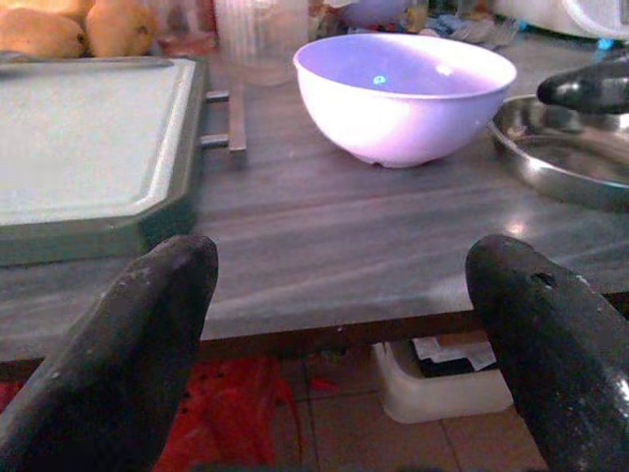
The surface at (116, 85) lies at roughly 33.8 cm from the camera.
Taking depth into account, the surface at (576, 375) and the surface at (537, 65) are 54.2 cm apart.
Seen from the camera, the surface at (537, 65) lies at a depth of 49.0 cm.
The 3D distance between the surface at (116, 85) and the surface at (253, 338) comes to 27.8 cm.
The distance from the surface at (231, 160) to the surface at (104, 303) is 22.1 cm.
In camera coordinates, the surface at (231, 160) has a depth of 27.4 cm.
